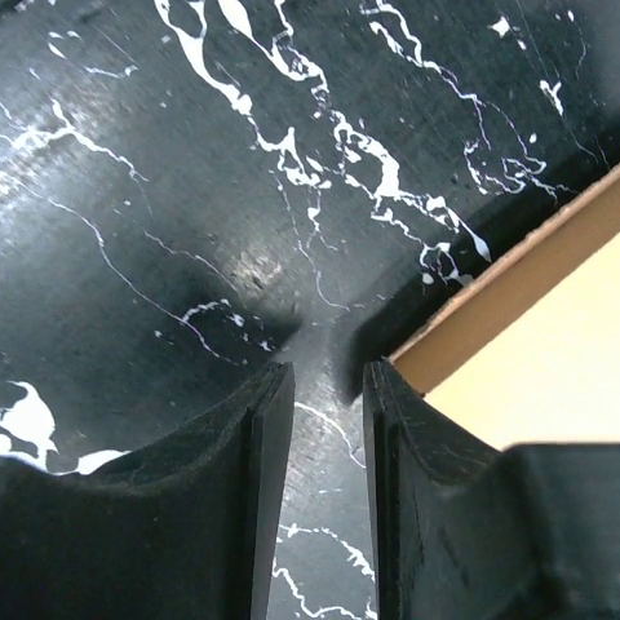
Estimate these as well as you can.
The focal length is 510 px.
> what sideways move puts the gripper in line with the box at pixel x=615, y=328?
109 millimeters to the right
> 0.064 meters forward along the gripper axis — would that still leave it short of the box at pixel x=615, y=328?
nope
